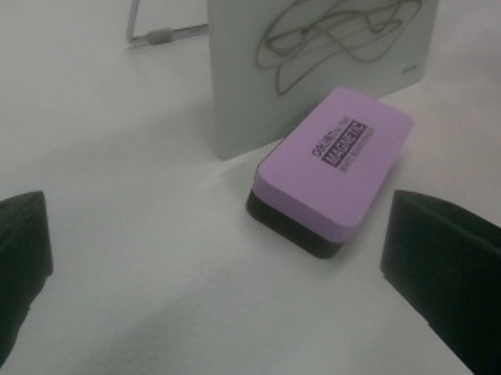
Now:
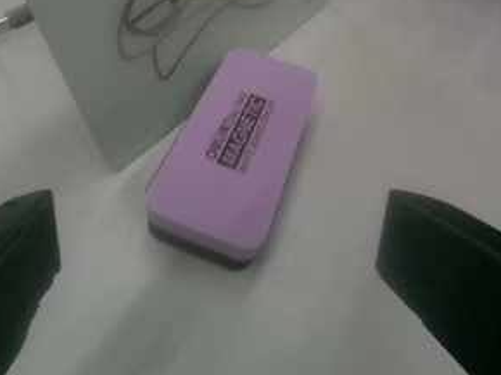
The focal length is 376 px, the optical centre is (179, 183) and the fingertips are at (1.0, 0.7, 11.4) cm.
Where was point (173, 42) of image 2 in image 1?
[294, 66]
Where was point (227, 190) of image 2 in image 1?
[329, 180]
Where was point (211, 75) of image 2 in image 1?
[318, 102]
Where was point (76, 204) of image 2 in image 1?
[185, 176]
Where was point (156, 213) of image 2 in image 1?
[265, 181]
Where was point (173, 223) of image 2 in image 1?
[279, 194]
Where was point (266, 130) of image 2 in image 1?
[366, 147]
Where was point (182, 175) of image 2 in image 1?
[290, 161]
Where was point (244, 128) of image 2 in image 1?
[346, 141]
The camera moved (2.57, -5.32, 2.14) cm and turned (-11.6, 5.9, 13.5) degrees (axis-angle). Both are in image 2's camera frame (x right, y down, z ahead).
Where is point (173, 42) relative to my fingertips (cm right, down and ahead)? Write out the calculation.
In image 1: (294, 66)
Lens distortion: small
Corrected for the turn = (294, 66) rotated by (11.6, -5.9, -13.5) degrees = (220, -42)
Shift in y = -42 − 42 = -84 px
Pixels from centre = -42 − 183 = -225 px
Depth = (focal length × move down − pixels from centre × move ahead) ÷ shift = (376 × (-5.32) − (-225) × 2.14) ÷ (-84) = (-2000.32 − (-481.5)) ÷ (-84) = -1518.82 ÷ (-84) = 18.1 cm
Right of the camera = (x − centre x) × depth ÷ focal length = (173 − 179) × 18.1 ÷ 376 = -0.3 cm
Down from the camera = (y − centre y) × depth ÷ focal length = (42 − 183) × 18.1 ÷ 376 = -6.8 cm
From the fingertips = (right, down, depth) − fingertips = (-0.3, -6.8, 18.1) − (1.0, 0.7, 11.4) = (-1.3, -7.5, 6.7) cm
Between the fingers? no
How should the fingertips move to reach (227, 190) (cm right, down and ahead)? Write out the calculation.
In image 1: (329, 180)
Lens distortion: small
Corrected for the turn = (329, 180) rotated by (11.6, -5.9, -13.5) degrees = (276, 74)
Shift in y = 74 − 190 = -116 px
Pixels from centre = 74 − 183 = -109 px
Depth = (focal length × move down − pixels from centre × move ahead) ÷ shift = (376 × (-5.32) − (-109) × 2.14) ÷ (-116) = (-2000.32 − (-233.26)) ÷ (-116) = -1767.06 ÷ (-116) = 15.2 cm
Right of the camera = (x − centre x) × depth ÷ focal length = (227 − 179) × 15.2 ÷ 376 = 1.9 cm
Down from the camera = (y − centre y) × depth ÷ focal length = (190 − 183) × 15.2 ÷ 376 = 0.3 cm
From the fingertips = (right, down, depth) − fingertips = (1.9, 0.3, 15.2) − (1.0, 0.7, 11.4) = (0.9, -0.4, 3.8) cm
Between the fingers? no
